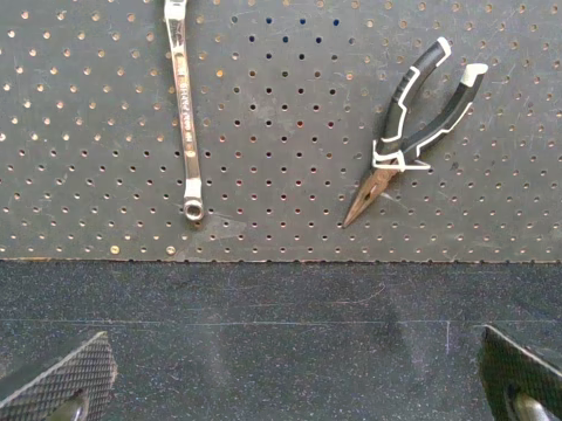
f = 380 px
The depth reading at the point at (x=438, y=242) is 35.6 centimeters.
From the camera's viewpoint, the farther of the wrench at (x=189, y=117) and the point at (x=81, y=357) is the wrench at (x=189, y=117).
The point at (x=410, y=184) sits 33.5 centimeters from the camera.
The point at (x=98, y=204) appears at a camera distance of 33.8 centimeters.
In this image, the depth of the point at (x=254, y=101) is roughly 30.7 centimeters.
